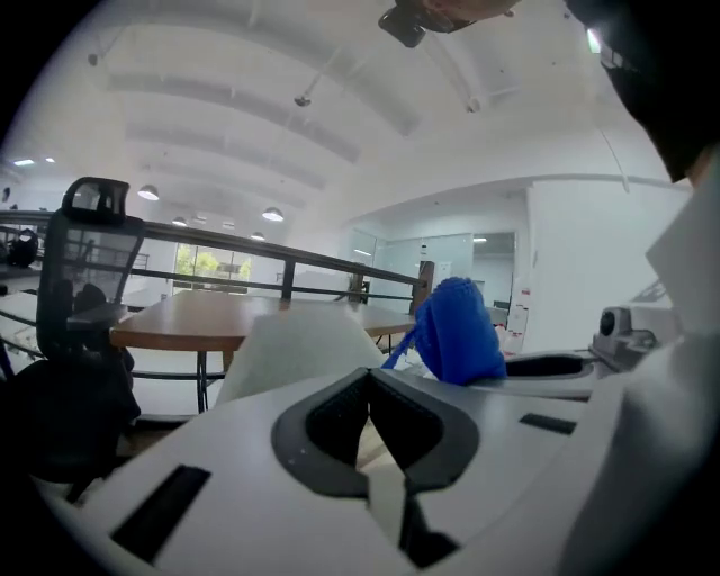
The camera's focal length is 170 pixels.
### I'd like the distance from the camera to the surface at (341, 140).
275.4cm

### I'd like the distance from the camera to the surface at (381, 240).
494.4cm

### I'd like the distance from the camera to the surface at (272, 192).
429.7cm

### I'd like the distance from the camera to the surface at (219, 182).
351.1cm

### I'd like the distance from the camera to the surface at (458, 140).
162.3cm

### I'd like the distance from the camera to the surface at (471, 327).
9.3cm

